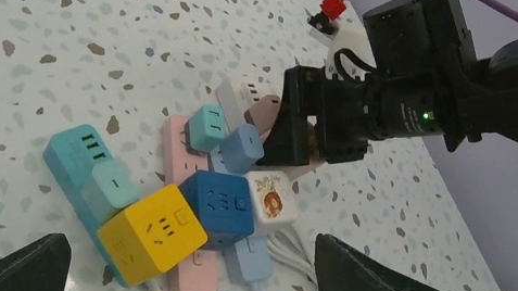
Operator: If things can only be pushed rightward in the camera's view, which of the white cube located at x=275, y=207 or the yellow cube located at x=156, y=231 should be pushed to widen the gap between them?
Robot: The white cube.
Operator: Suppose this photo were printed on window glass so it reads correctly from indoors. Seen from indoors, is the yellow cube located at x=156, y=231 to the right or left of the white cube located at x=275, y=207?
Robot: Left.
